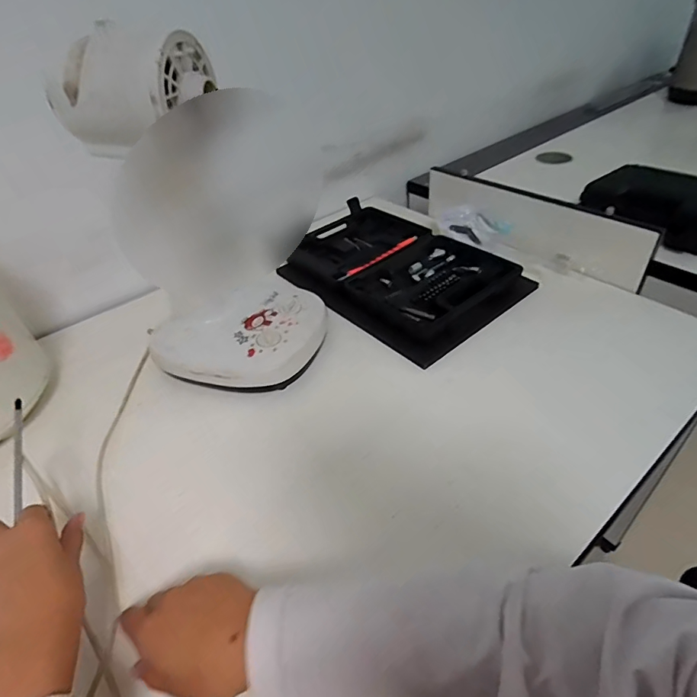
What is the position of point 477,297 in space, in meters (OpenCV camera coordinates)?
(0.179, -0.070, 0.613)

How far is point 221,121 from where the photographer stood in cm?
80.7

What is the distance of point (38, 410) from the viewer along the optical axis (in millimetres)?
547

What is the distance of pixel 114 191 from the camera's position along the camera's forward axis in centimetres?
69.3

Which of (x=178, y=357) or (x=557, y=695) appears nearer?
(x=557, y=695)

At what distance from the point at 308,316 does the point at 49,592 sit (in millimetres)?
380

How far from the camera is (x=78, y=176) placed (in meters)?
0.664

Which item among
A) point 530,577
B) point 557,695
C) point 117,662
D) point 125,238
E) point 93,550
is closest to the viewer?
point 557,695

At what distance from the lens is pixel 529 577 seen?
11.00 inches

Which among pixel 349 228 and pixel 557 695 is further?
pixel 349 228

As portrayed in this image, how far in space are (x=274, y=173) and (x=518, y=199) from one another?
1.601 ft

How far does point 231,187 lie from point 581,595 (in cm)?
82.8

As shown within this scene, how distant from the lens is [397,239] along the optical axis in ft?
2.491

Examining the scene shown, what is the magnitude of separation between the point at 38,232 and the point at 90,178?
0.362 ft

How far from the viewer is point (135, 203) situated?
0.733 meters

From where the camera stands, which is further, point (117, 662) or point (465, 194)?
point (465, 194)

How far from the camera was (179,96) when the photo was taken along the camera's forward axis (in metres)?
0.401

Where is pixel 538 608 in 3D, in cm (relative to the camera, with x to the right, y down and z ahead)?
(11.6, 15.8, 27.0)

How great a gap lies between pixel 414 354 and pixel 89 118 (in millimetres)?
420

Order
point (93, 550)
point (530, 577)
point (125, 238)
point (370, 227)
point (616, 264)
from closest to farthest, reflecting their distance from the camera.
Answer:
point (530, 577), point (93, 550), point (616, 264), point (125, 238), point (370, 227)

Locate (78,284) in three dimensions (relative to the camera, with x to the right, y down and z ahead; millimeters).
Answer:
(-422, -101, 692)

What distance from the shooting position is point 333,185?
922 millimetres

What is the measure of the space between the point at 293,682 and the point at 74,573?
0.185 m
